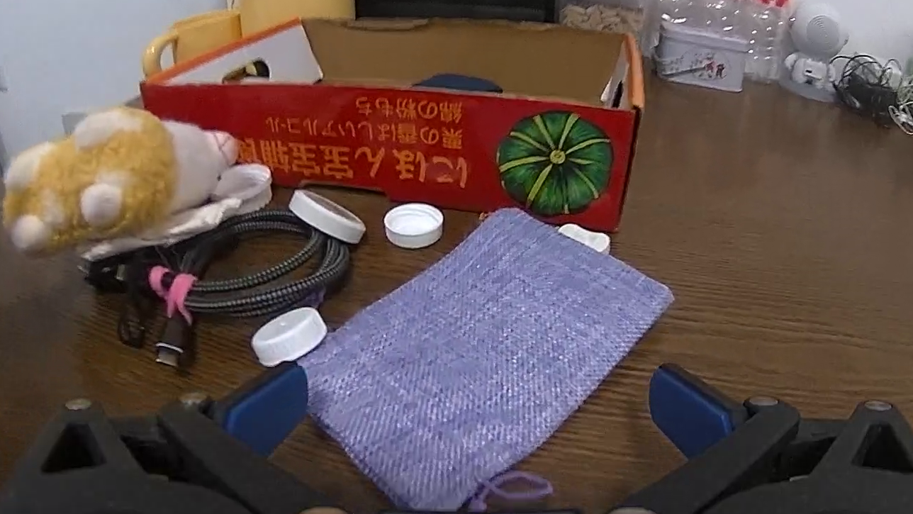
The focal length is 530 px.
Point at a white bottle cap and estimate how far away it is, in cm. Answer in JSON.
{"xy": [320, 212], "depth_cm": 23.8}
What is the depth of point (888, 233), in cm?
29.2
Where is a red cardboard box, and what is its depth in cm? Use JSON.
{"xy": [548, 148], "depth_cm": 26.1}
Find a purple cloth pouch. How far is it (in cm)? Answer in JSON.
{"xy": [449, 378], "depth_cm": 18.4}
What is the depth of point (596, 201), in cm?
27.1
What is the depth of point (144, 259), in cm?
20.9
